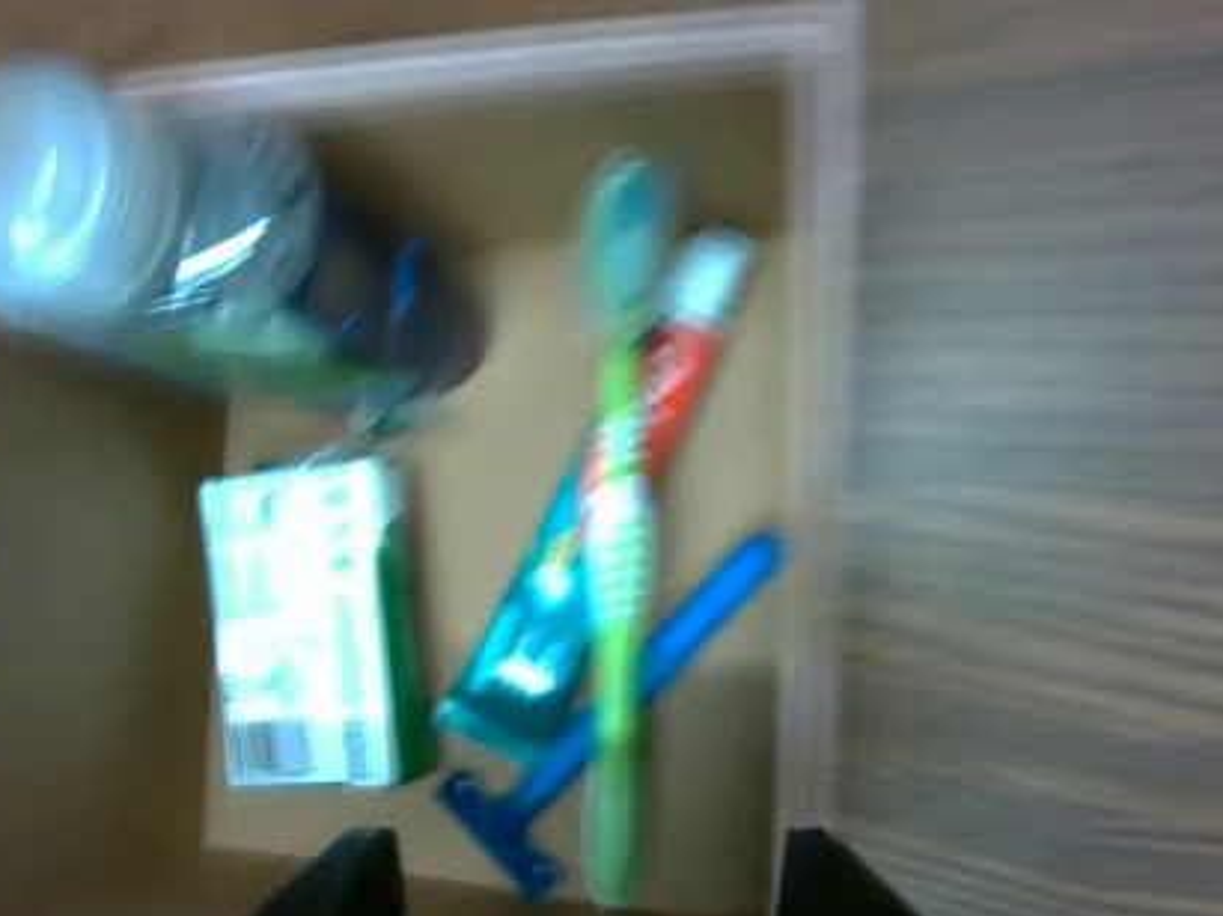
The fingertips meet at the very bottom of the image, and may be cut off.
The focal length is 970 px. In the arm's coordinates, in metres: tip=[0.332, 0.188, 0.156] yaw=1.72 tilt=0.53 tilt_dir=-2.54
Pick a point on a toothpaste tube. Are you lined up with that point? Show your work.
Toothpaste tube: at (504, 709)
Spot straight below the gripper: (730, 688)
Error right in the picture ≈ -0.060 m
Error up in the picture ≈ -0.006 m
Picture right, in the arm's axes = (cos(yaw), sin(yaw)) = (cos(1.72), sin(1.72)) = (-0.149, 0.989)
Picture up, in the arm's axes = (-sin(yaw), cos(yaw)) = (-0.989, -0.149)
Move = error right × picture right + error up × picture up = -0.060 × (-0.149, 0.989) + (-0.006) × (-0.989, -0.149) = (0.015, -0.058) m
Goal = tip + move = (0.332, 0.188) + (0.015, -0.058) = (0.347, 0.130) m
Length of the move = √(0.015² + (-0.058)²) = 0.060 m
Lined up (within 0.02 m)? 0.060 ≥ 0.02, so no
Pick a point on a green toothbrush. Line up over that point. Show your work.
Green toothbrush: at (629, 197)
Spot straight below the gripper: (730, 688)
Error right in the picture ≈ -0.014 m
Error up in the picture ≈ 0.107 m
Picture right, in the arm's axes = (cos(yaw), sin(yaw)) = (cos(1.72), sin(1.72)) = (-0.149, 0.989)
Picture up, in the arm's axes = (-sin(yaw), cos(yaw)) = (-0.989, -0.149)
Move = error right × picture right + error up × picture up = -0.014 × (-0.149, 0.989) + 0.107 × (-0.989, -0.149) = (-0.104, -0.030) m
Goal = tip + move = (0.332, 0.188) + (-0.104, -0.030) = (0.228, 0.158) m
Length of the move = √((-0.104)² + (-0.030)²) = 0.108 m
Lined up to begin with (within 0.02 m)? 0.108 ≥ 0.02, so no
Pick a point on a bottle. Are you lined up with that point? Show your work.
Bottle: at (153, 239)
Spot straight below the gripper: (730, 688)
Error right in the picture ≈ -0.094 m
Error up in the picture ≈ 0.092 m
Picture right, in the arm's axes = (cos(yaw), sin(yaw)) = (cos(1.72), sin(1.72)) = (-0.149, 0.989)
Picture up, in the arm's axes = (-sin(yaw), cos(yaw)) = (-0.989, -0.149)
Move = error right × picture right + error up × picture up = -0.094 × (-0.149, 0.989) + 0.092 × (-0.989, -0.149) = (-0.077, -0.107) m
Goal = tip + move = (0.332, 0.188) + (-0.077, -0.107) = (0.255, 0.081) m
Length of the move = √((-0.077)² + (-0.107)²) = 0.132 m
Lined up (within 0.02 m)? 0.132 ≥ 0.02, so no
